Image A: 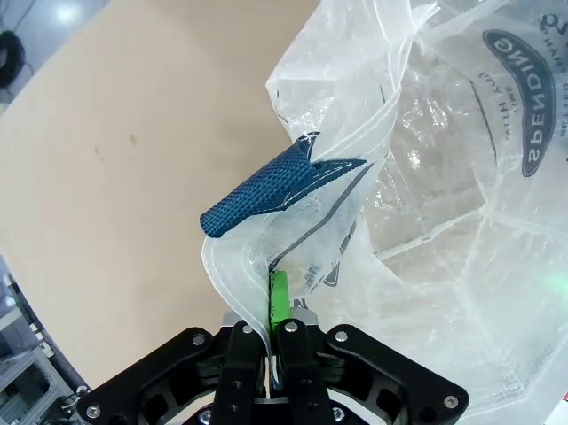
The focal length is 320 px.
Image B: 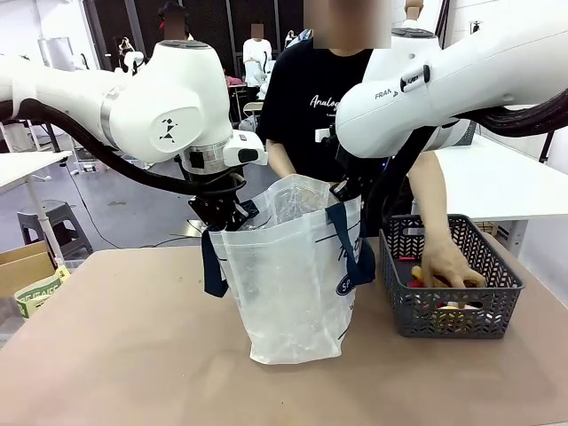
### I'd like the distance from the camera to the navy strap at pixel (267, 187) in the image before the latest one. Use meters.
~0.117 m

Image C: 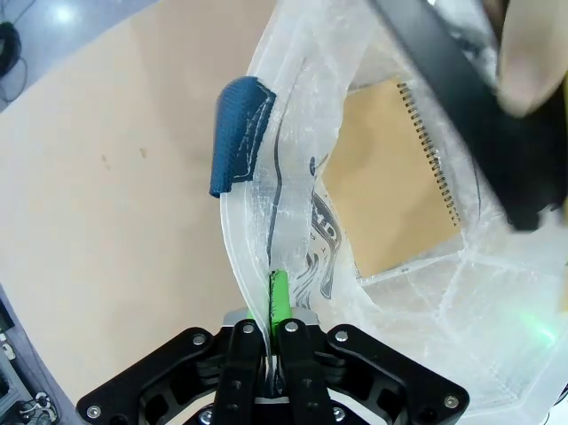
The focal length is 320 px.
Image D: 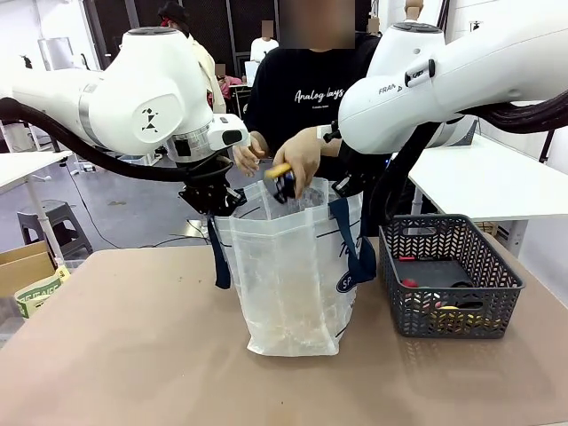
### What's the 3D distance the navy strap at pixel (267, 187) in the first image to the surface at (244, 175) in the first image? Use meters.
~0.243 m

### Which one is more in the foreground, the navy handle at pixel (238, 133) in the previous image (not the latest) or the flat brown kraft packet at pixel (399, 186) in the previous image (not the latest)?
the navy handle

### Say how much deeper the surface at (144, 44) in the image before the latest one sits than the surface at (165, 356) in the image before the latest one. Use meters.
~0.252 m

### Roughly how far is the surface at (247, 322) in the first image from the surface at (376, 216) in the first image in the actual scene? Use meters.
~0.276 m

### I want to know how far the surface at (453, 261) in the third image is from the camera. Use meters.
~0.392 m

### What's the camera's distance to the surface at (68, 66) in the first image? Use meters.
~0.332 m

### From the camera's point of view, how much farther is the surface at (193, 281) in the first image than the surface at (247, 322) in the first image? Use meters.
~0.281 m

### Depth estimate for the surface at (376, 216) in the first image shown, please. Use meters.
~0.359 m

